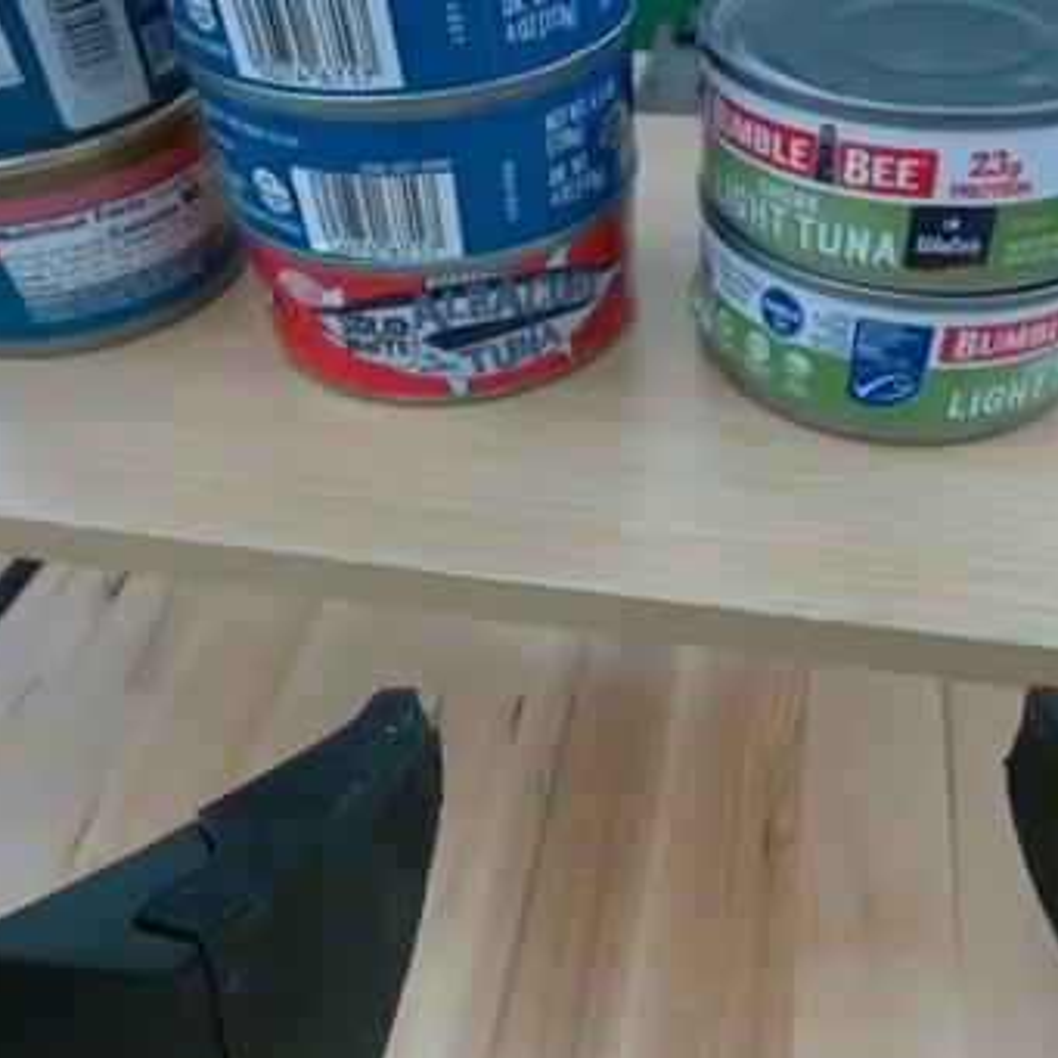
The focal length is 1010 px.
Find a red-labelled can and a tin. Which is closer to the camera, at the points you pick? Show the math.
Red-labelled can: pixel (479, 327), depth ≈ 21.3 cm
Tin: pixel (935, 134), depth ≈ 16.4 cm
Compare the depths: 16.4 < 21.3
Closer to the camera: tin
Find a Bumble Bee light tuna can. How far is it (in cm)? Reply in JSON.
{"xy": [879, 367], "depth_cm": 19.8}
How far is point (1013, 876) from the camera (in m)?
0.321
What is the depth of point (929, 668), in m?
0.181
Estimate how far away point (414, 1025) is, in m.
0.291
